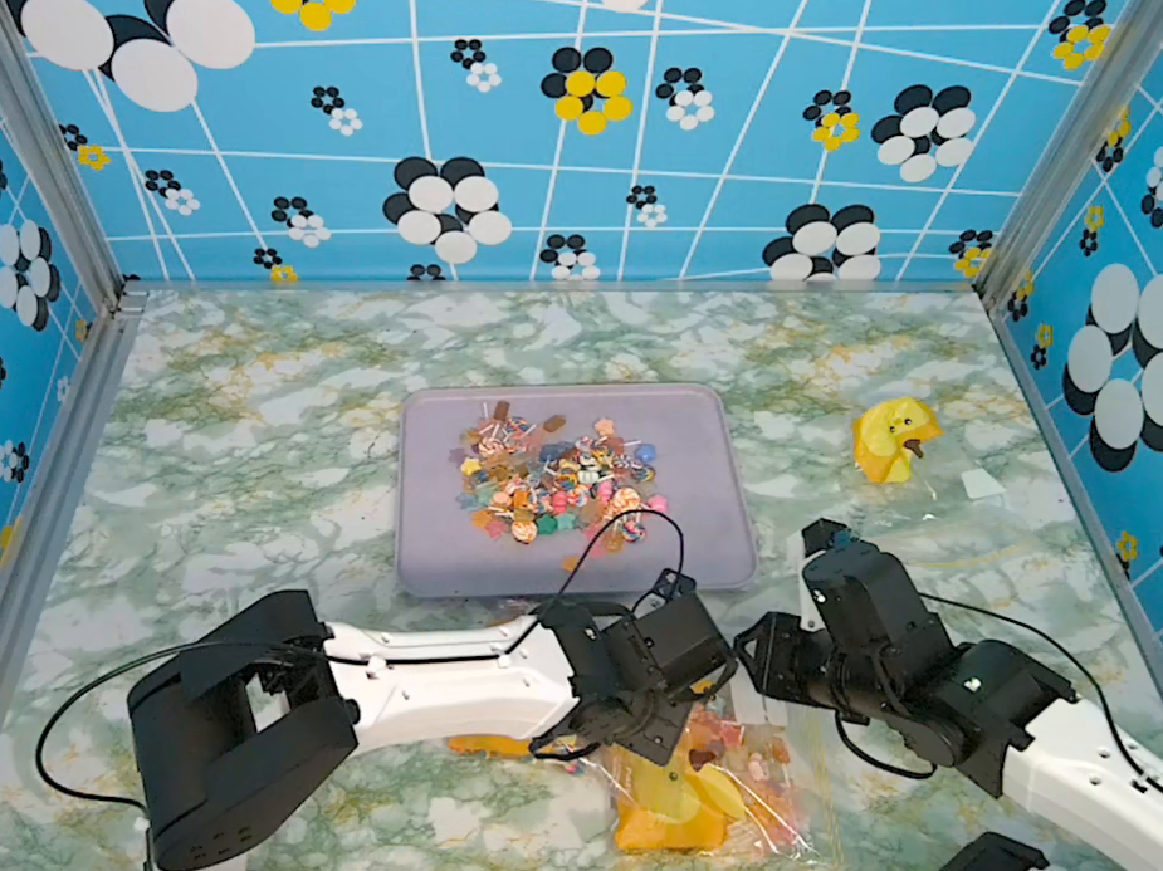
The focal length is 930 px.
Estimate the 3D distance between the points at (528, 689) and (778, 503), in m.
0.56
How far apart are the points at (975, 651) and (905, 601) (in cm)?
5.1
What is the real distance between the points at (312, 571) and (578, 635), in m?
0.43
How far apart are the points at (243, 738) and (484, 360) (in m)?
0.71
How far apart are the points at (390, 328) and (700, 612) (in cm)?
64.3
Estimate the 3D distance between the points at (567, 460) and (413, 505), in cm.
17.7
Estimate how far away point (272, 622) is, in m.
0.49
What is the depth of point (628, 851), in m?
0.79
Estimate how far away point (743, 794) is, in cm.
80.9
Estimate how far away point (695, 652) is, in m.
0.66
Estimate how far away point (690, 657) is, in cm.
66.2
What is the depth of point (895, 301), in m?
1.22
